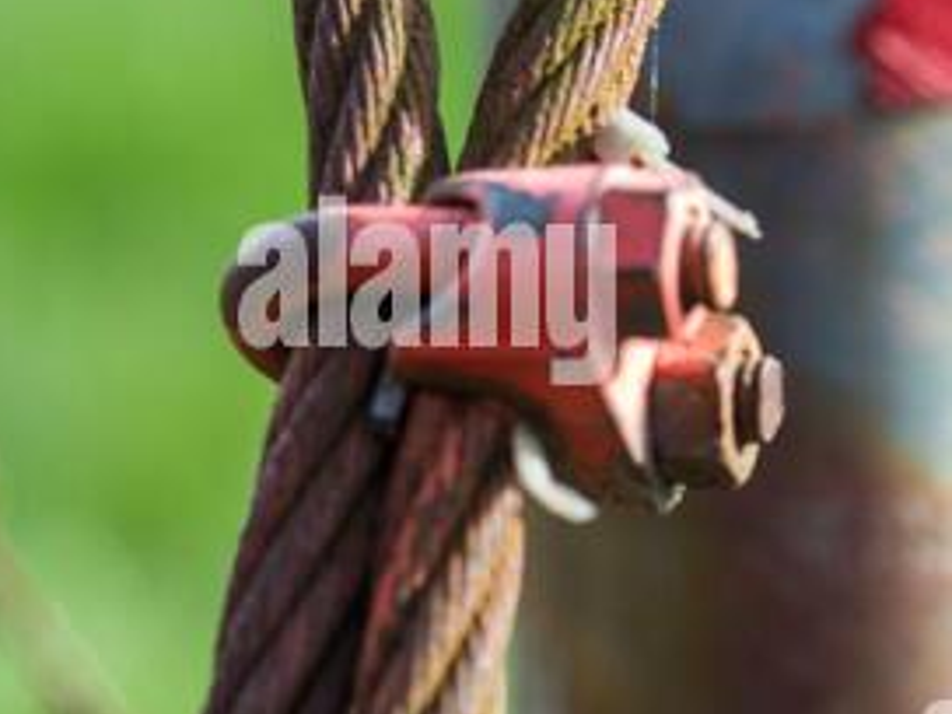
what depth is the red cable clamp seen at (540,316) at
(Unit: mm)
690 millimetres

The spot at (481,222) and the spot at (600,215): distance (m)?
0.013 metres

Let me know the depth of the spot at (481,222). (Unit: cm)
69.2 centimetres

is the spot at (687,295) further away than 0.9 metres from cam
No

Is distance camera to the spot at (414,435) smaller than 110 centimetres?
Yes

